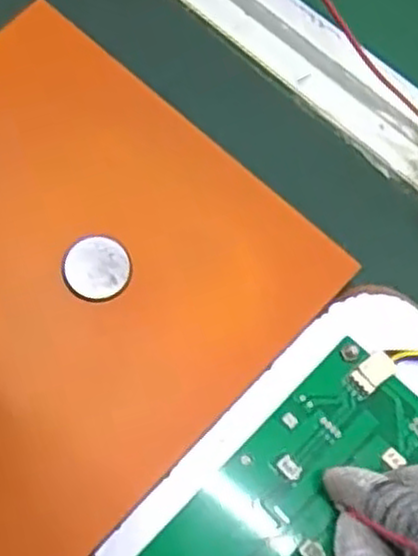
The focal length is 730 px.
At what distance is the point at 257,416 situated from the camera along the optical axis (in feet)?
1.009

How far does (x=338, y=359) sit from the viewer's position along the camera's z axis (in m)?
0.316

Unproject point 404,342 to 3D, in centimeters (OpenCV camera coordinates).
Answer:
(7.8, 2.6, 31.8)

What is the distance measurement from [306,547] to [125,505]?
0.071m

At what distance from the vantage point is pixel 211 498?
297 mm

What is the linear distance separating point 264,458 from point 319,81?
7.53 inches

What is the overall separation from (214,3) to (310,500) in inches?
9.76

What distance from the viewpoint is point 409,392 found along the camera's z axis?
1.022ft

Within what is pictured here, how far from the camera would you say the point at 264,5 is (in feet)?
1.280

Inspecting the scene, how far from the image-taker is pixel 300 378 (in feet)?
1.029

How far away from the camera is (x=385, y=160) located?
14.37 inches

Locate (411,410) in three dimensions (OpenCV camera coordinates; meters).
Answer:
(0.079, 0.053, 0.310)

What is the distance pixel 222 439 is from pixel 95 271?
87mm

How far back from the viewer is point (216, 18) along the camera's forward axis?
15.04 inches

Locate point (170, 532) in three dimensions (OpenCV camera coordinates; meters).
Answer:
(-0.016, 0.100, 0.290)

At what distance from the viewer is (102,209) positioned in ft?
1.080
